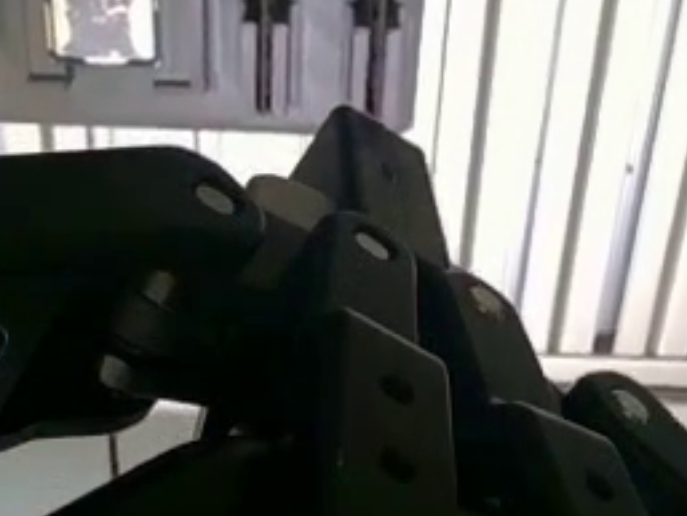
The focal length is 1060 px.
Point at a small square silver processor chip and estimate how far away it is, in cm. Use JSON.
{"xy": [100, 17], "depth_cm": 34.3}
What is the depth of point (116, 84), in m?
0.36
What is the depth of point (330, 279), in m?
0.11
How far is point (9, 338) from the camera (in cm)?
9.6
